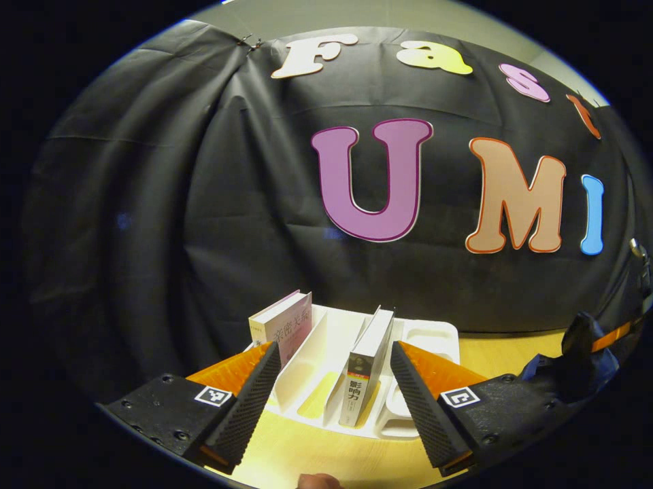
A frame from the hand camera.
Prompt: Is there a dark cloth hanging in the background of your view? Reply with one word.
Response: Yes

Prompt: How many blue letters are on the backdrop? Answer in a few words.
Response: One blue letter.

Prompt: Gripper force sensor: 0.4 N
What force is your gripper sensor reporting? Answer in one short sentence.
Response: My gripper force sensor reads 0.4 N.

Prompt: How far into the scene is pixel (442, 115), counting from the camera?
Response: 15.7 in

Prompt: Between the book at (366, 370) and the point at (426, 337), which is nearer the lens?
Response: The book

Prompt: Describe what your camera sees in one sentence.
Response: Two gripper fingers reach toward a white tray holding books on a pale wooden table, with colourful letters on a black cloth behind it.

